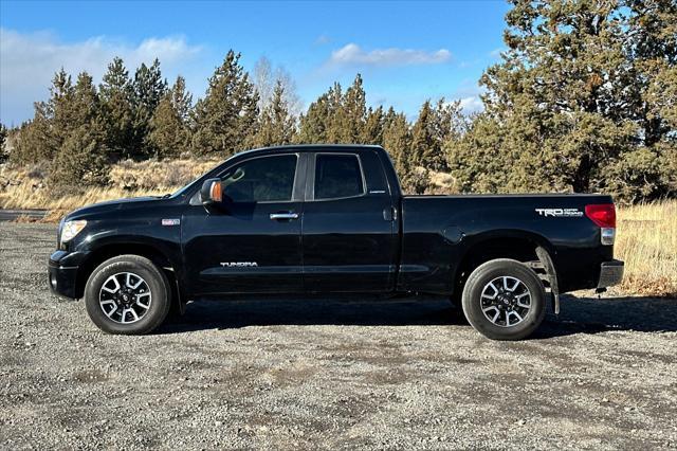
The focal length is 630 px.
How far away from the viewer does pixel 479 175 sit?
28.9 m

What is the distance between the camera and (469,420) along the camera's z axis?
4227 mm

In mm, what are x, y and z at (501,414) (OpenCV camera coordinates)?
(1124, 1299, 4355)

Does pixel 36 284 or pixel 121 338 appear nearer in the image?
pixel 121 338

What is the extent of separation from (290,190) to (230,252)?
2.92ft

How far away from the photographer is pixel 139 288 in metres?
6.50

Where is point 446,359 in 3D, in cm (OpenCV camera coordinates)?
(98, 121, 571)

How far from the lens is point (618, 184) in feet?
86.1

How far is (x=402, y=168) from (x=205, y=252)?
35.7 m

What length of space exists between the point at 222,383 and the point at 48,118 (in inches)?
1938

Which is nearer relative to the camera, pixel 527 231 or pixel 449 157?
pixel 527 231

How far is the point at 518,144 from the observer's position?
26.5 m

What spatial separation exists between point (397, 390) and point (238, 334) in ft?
7.60

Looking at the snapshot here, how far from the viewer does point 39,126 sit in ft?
154

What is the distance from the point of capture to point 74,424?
4.10m

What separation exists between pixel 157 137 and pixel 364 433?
50.7 meters

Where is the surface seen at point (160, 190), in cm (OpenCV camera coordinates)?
(-883, -175, 3136)

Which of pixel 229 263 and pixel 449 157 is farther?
pixel 449 157

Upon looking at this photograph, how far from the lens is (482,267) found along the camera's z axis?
6.53 m

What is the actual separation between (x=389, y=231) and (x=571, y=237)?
1857mm

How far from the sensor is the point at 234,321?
727 cm

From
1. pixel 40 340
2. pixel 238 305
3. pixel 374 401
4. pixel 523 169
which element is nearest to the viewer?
pixel 374 401

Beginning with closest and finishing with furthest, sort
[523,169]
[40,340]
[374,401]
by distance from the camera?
1. [374,401]
2. [40,340]
3. [523,169]
